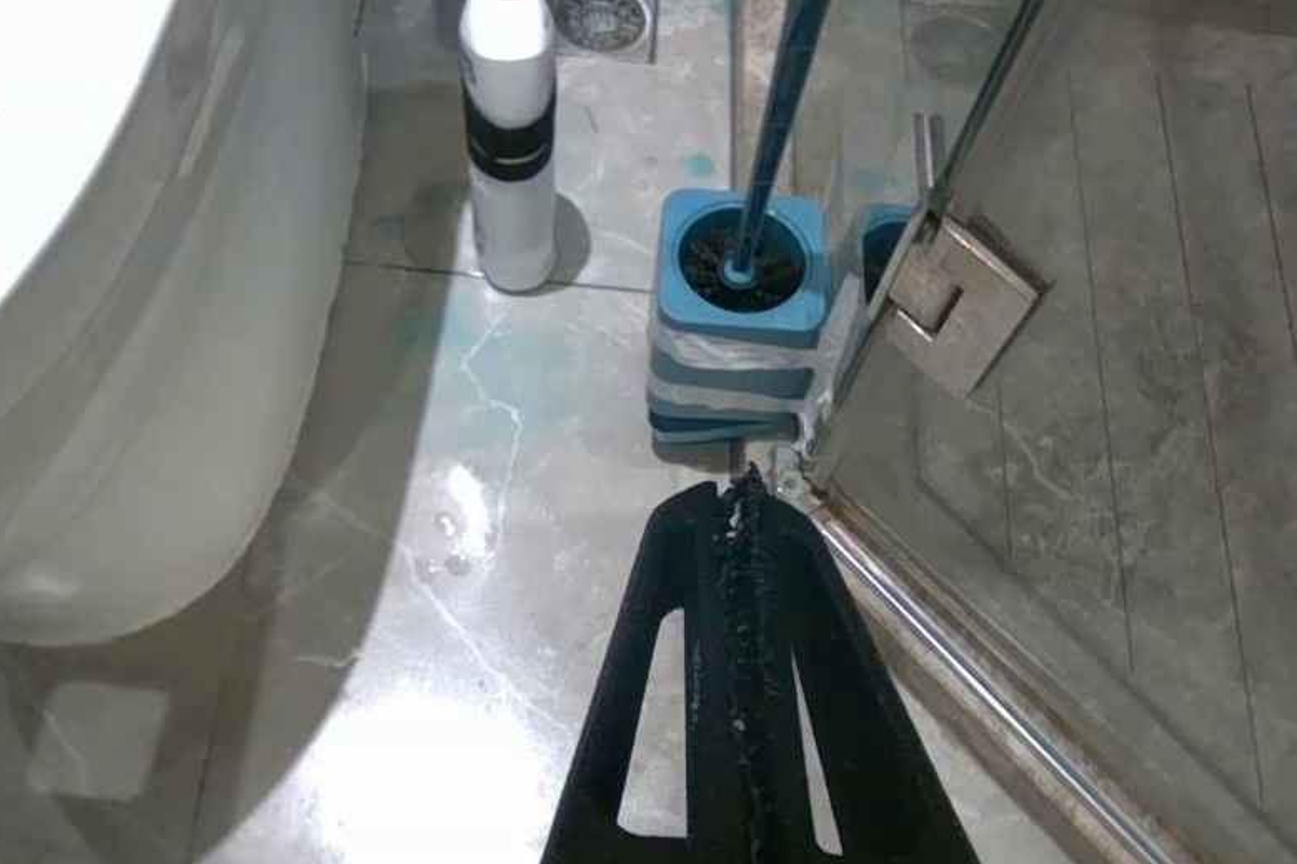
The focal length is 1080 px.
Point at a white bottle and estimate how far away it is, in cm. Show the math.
Location: (510, 67)
Opposite edges: (466, 134), (552, 130)
Size in the image = sqrt((552 - 466)^2 + (134 - 130)^2) = 86 px
Actual size: about 5.4 cm
Depth = focal length * actual size / size in the image = 1080 * 5.4 / 86 = 67.8 cm
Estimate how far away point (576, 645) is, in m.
0.72
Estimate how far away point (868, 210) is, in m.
0.56
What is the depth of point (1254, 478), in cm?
45.2
